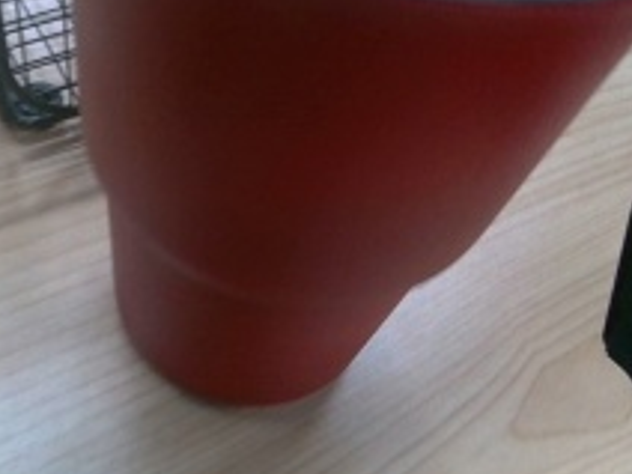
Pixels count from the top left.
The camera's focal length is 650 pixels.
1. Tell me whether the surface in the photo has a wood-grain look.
Yes, it does.
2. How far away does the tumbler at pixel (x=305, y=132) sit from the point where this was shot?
Approximately 80 mm.
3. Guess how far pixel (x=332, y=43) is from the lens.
Approximately 69 mm.
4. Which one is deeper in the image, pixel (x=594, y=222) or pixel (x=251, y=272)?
Pixel (x=594, y=222).
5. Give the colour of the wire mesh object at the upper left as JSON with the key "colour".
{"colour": "black"}
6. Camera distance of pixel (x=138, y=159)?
Approximately 98 mm.
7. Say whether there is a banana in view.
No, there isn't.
